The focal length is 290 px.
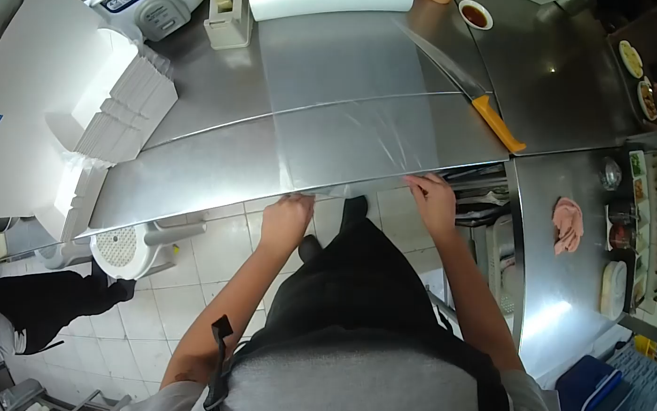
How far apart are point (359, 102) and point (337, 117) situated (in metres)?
0.049

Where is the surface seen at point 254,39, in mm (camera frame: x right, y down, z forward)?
(-139, -339, 501)

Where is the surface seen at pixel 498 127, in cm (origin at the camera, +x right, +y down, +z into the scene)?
(34.2, -15.7, 48.9)

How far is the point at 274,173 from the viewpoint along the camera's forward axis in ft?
1.626

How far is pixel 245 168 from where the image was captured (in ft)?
1.619

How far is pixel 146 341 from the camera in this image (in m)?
1.336

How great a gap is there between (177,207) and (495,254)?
35.16 inches

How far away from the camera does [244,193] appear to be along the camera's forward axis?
49.7 centimetres

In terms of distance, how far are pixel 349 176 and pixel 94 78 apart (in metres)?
0.522

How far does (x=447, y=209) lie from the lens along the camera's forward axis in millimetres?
481

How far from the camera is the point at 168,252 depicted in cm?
127.8

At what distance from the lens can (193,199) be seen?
49.6cm

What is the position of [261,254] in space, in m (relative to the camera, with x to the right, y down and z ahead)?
(-0.103, 0.075, 0.432)

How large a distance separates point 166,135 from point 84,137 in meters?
0.192

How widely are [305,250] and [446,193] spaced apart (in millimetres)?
837

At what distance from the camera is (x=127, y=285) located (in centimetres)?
125.6

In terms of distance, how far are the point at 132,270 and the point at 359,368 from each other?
3.386 ft

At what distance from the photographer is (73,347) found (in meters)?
1.233
